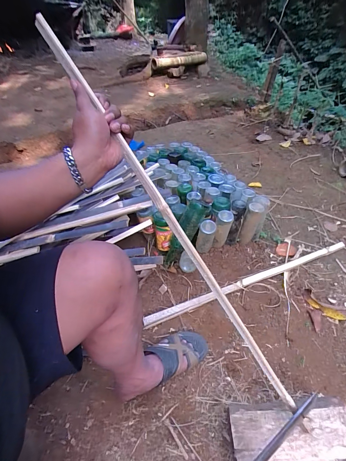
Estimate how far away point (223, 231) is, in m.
0.96
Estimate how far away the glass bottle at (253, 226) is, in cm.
104.6
